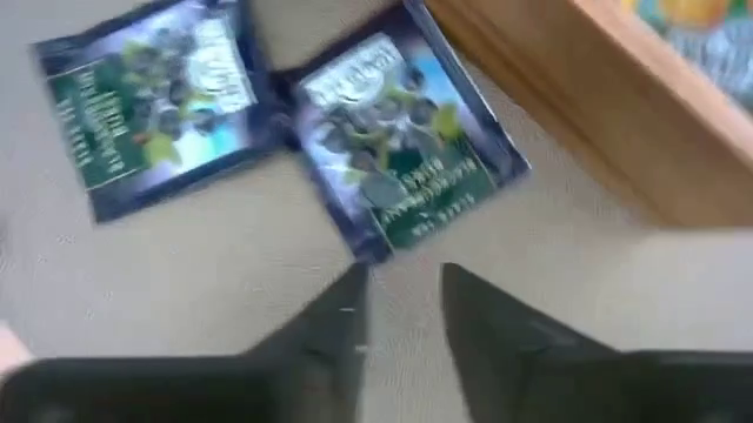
> Where do I need to move, side to side and up and down, to be pointing at the dark blue tea packet located at [160, 88]?
left 8.5 cm, up 5.0 cm
> How much do the fingers need to go left or right to get in line with the compartmented wooden tray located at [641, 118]?
right 6.0 cm
> Should the arm shift up or down, in the image from its camera, to be aimed at the compartmented wooden tray?
up
> What's the camera's distance to the compartmented wooden tray?
10.0 cm
> How far does the hand have to reach forward to get level with the dark blue tea packet located at [160, 88]?
4.2 cm
